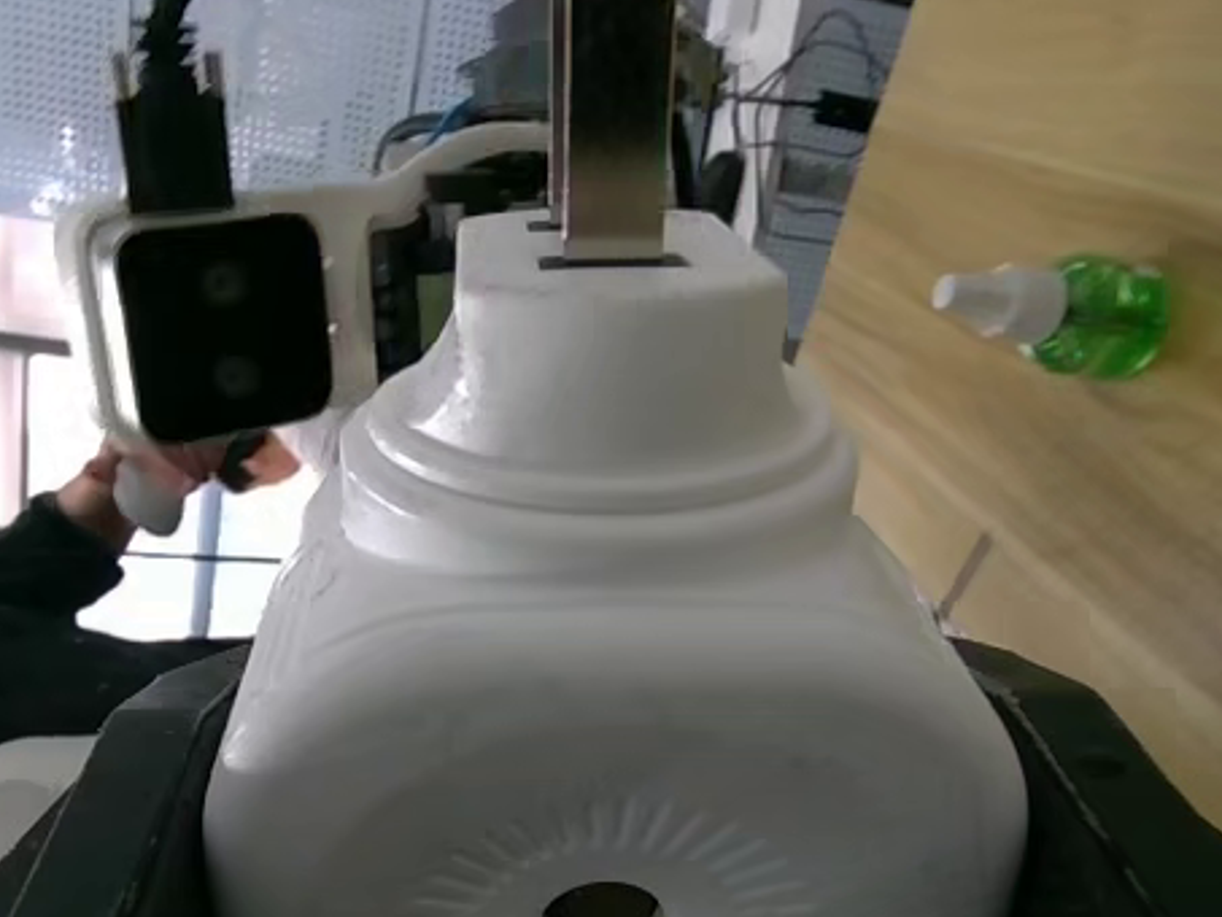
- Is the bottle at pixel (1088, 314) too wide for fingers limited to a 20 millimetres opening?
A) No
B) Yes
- B)
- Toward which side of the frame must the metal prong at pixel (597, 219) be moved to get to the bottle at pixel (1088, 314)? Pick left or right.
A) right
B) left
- A)
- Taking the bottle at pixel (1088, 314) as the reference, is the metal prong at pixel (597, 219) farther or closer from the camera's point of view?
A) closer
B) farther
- A)
